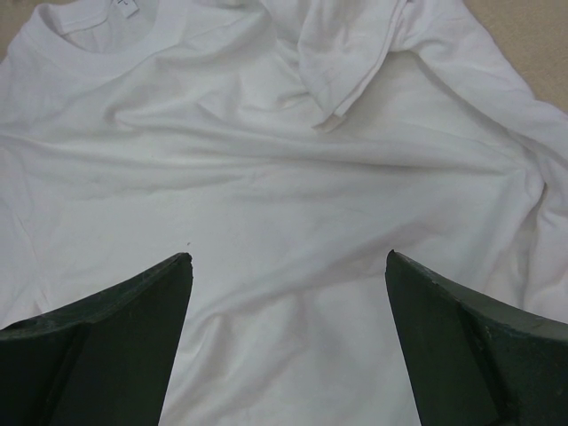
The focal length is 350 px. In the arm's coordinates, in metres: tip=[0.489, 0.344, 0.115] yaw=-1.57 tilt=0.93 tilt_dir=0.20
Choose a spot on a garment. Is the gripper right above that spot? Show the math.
Garment: pixel (284, 177)
Going straight down, the gripper lands at: (324, 248)
Gap right in the picture: about -0.028 m
Gap up in the picture: about 0.049 m
Picture right, in the arm's axes = (cos(yaw), sin(yaw)) = (cos(-1.57), sin(-1.57)) = (0.001, -1.000)
Picture up, in the arm's axes = (-sin(yaw), cos(yaw)) = (1.000, 0.001)
Move = gap right * picture right + gap up * picture up = -0.028 * (0.001, -1.000) + 0.049 * (1.000, 0.001) = (0.049, 0.028) m
Goal = tip + move = (0.489, 0.344) + (0.049, 0.028) = (0.538, 0.372) m
Length of the move = sqrt(0.049^2 + 0.028^2) = 0.056 m
Lined up (within 0.02 m)? 0.056 >= 0.02, so no
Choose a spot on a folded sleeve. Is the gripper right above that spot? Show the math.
Folded sleeve: pixel (346, 62)
Going straight down, the gripper lands at: (324, 248)
Gap right in the picture: about 0.019 m
Gap up in the picture: about 0.114 m
Picture right, in the arm's axes = (cos(yaw), sin(yaw)) = (cos(-1.57), sin(-1.57)) = (0.001, -1.000)
Picture up, in the arm's axes = (-sin(yaw), cos(yaw)) = (1.000, 0.001)
Move = gap right * picture right + gap up * picture up = 0.019 * (0.001, -1.000) + 0.114 * (1.000, 0.001) = (0.114, -0.019) m
Goal = tip + move = (0.489, 0.344) + (0.114, -0.019) = (0.603, 0.325) m
Length of the move = sqrt(0.114^2 + (-0.019)^2) = 0.116 m
Lined up (within 0.02 m)? 0.116 >= 0.02, so no
